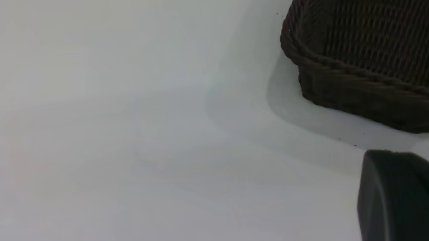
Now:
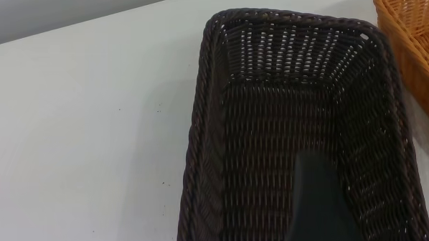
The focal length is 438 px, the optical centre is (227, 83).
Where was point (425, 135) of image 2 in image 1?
out of view
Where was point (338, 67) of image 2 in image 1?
out of view
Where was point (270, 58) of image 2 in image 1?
out of view
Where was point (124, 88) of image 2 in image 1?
out of view
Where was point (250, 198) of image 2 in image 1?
[353, 35]
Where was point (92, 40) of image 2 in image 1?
out of view
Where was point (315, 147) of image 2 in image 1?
[427, 11]
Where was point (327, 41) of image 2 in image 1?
out of view
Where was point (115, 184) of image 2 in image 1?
[239, 3]
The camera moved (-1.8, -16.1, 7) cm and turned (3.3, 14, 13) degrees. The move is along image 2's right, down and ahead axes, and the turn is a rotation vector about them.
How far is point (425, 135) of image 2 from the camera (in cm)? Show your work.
In image 1: out of view, so can't triangulate
Depth ≈ 52.1 cm
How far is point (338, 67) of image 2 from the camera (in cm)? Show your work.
In image 1: out of view, so can't triangulate
Depth ≈ 52.6 cm
